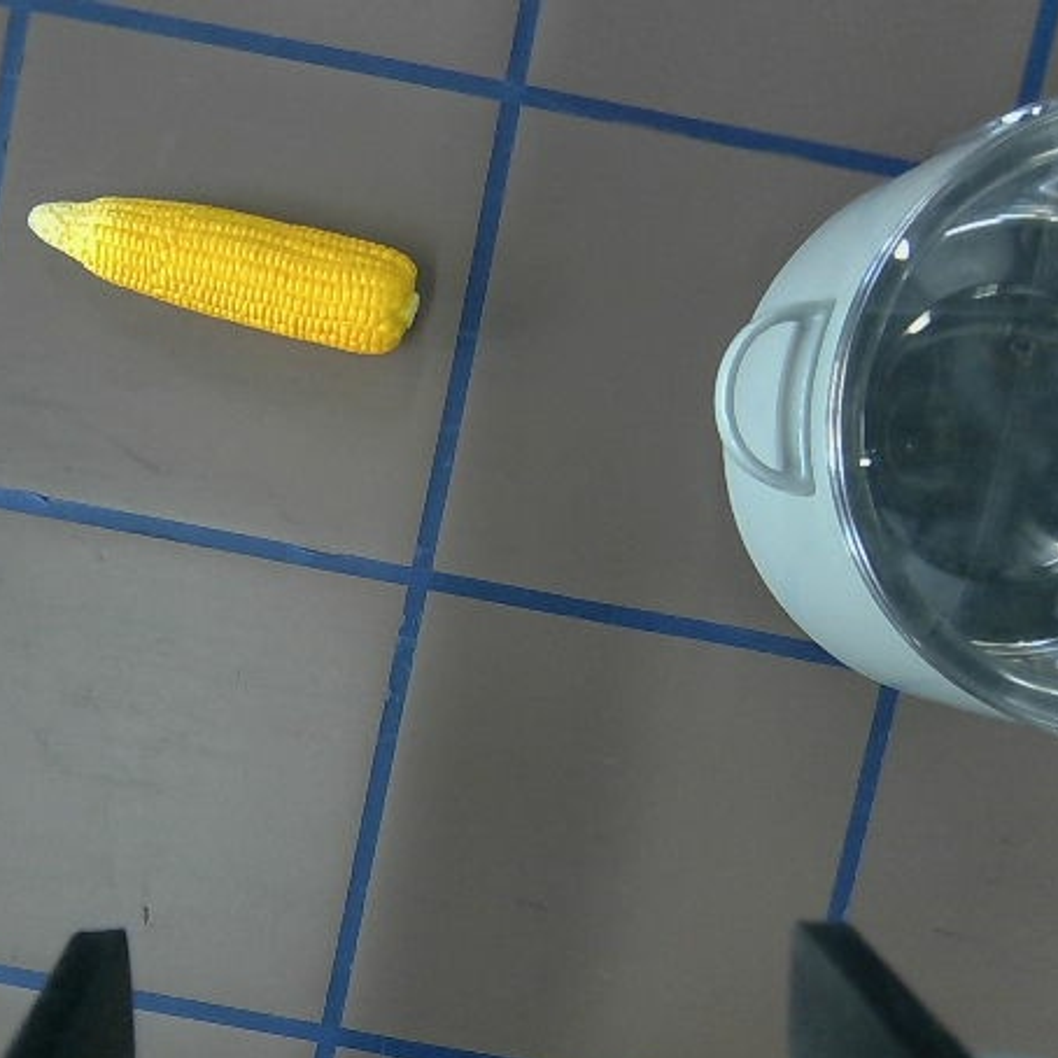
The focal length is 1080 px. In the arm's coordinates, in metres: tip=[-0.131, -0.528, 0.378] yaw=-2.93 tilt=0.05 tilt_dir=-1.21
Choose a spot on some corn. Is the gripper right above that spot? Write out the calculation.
Corn: pixel (297, 280)
Where the gripper would land: (399, 638)
Offset right in the image ≈ -0.045 m
Offset up in the image ≈ 0.166 m
Image right, in the arm's axes = (cos(yaw), sin(yaw)) = (cos(-2.93), sin(-2.93)) = (-0.978, -0.210)
Image up, in the arm's axes = (-sin(yaw), cos(yaw)) = (0.210, -0.978)
Move = offset right * image right + offset up * image up = -0.045 * (-0.978, -0.210) + 0.166 * (0.210, -0.978) = (0.079, -0.153) m
New position = tip + move = (-0.131, -0.528) + (0.079, -0.153) = (-0.052, -0.681) m
Length of the move = sqrt(0.079^2 + (-0.153)^2) = 0.172 m
Lined up (within 0.02 m)? 0.172 >= 0.02, so no
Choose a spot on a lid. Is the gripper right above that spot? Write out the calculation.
Lid: pixel (970, 390)
Where the gripper would land: (399, 638)
Offset right in the image ≈ 0.259 m
Offset up in the image ≈ 0.115 m
Image right, in the arm's axes = (cos(yaw), sin(yaw)) = (cos(-2.93), sin(-2.93)) = (-0.978, -0.210)
Image up, in the arm's axes = (-sin(yaw), cos(yaw)) = (0.210, -0.978)
Move = offset right * image right + offset up * image up = 0.259 * (-0.978, -0.210) + 0.115 * (0.210, -0.978) = (-0.229, -0.167) m
New position = tip + move = (-0.131, -0.528) + (-0.229, -0.167) = (-0.360, -0.695) m
Length of the move = sqrt((-0.229)^2 + (-0.167)^2) = 0.283 m
Lined up (within 0.02 m)? 0.283 >= 0.02, so no
